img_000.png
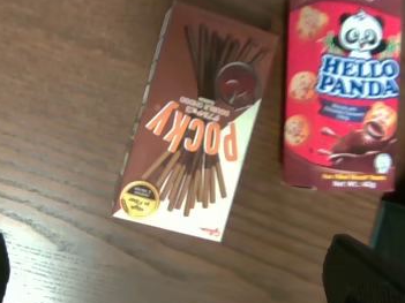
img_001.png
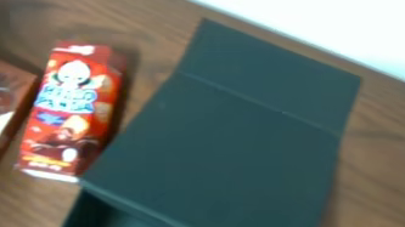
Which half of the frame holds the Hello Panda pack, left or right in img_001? left
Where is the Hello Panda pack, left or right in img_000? right
